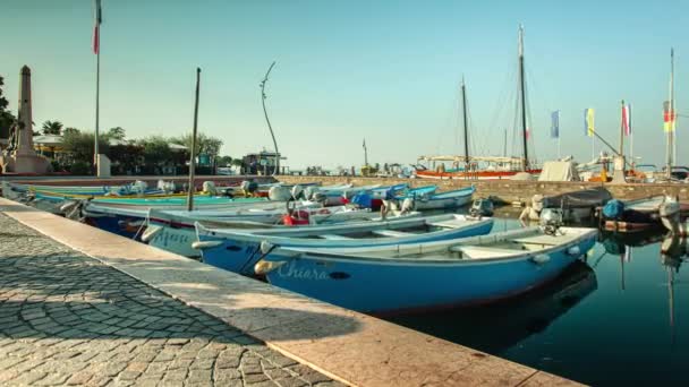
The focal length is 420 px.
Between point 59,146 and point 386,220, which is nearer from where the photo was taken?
point 386,220

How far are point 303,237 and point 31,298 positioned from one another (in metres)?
5.90

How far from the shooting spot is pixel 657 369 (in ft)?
18.7

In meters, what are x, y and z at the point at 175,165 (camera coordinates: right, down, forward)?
(-18.02, -2.95, 44.66)

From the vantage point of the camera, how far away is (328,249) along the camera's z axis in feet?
24.4

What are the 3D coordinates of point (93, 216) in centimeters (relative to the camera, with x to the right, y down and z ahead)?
(-833, 77, 1392)

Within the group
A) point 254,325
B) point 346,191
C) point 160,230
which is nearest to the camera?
point 254,325

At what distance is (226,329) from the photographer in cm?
346

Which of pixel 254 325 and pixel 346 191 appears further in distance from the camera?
pixel 346 191

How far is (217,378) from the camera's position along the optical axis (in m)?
2.66

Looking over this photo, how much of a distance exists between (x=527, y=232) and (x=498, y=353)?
5.53 m

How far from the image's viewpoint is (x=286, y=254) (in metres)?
6.70

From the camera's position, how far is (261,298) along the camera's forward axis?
4.26 meters

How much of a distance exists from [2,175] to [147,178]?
8815 mm

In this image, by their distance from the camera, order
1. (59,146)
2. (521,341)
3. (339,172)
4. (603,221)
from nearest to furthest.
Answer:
1. (521,341)
2. (603,221)
3. (59,146)
4. (339,172)

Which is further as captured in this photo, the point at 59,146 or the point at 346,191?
the point at 59,146

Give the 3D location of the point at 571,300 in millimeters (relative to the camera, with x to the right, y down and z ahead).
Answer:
(4809, 2266, 8883)

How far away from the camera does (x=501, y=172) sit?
39125mm

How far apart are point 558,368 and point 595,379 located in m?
0.46

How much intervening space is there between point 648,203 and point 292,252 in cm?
2072

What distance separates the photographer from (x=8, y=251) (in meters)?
7.08

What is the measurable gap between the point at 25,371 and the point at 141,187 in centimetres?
2149

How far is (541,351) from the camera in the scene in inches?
252
